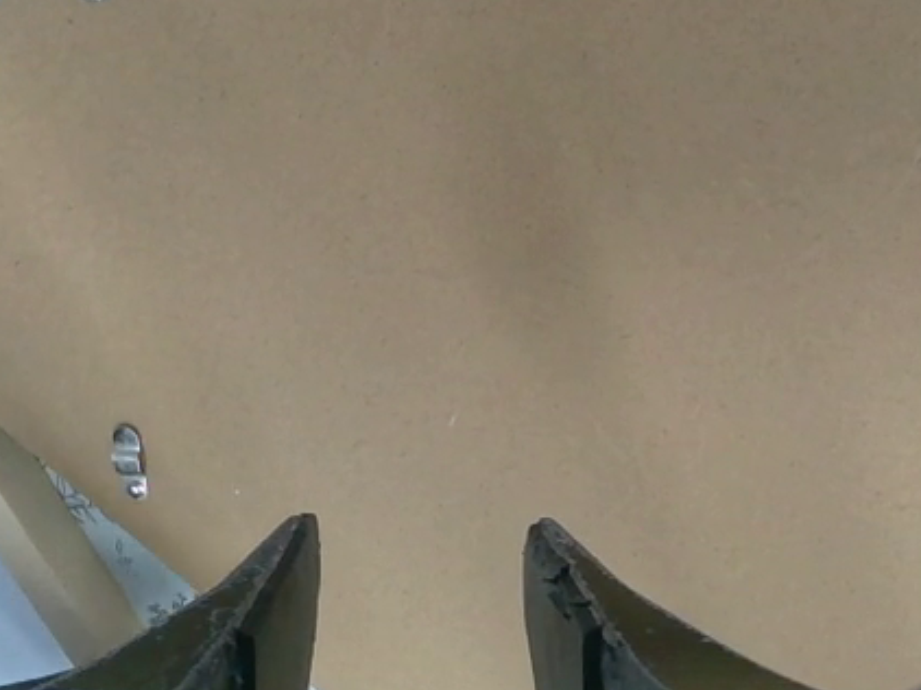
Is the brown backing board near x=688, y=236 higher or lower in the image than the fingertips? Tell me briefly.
The brown backing board near x=688, y=236 is higher in the image.
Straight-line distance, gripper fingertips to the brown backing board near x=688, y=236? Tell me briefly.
The brown backing board near x=688, y=236 lies roughly 107 mm from the fingertips.
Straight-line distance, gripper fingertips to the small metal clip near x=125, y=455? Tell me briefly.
The small metal clip near x=125, y=455 lies roughly 121 mm from the fingertips.
